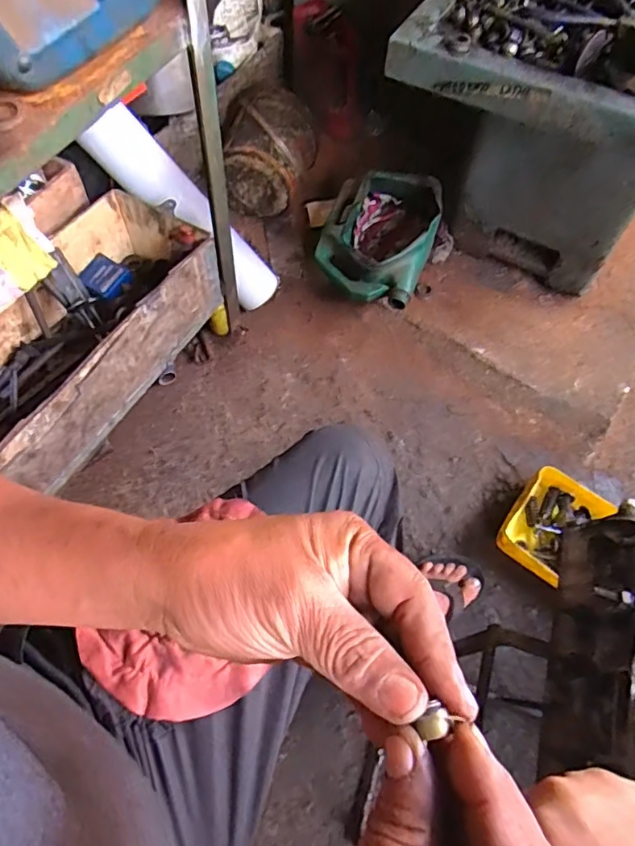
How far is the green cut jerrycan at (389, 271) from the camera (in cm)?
113.1
